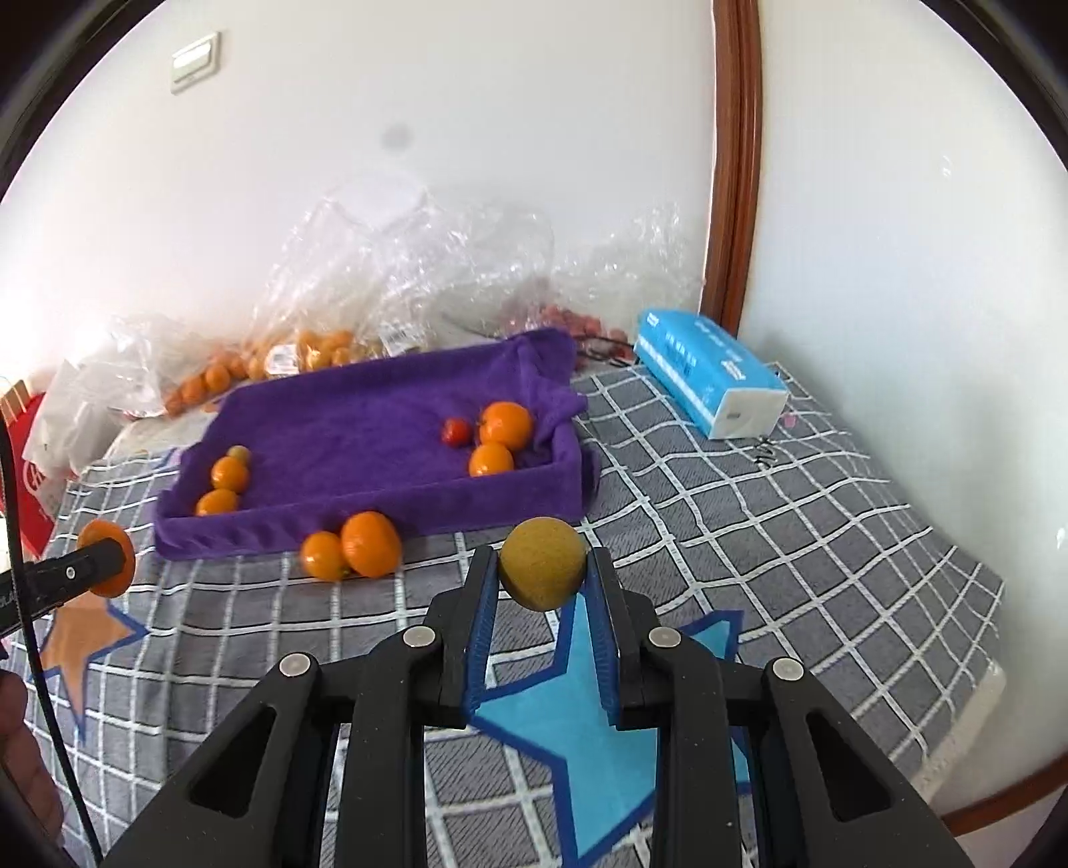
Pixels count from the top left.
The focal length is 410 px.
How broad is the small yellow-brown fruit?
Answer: Around 0.024 metres.
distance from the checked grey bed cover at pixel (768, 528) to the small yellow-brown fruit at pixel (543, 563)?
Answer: Around 0.223 metres.
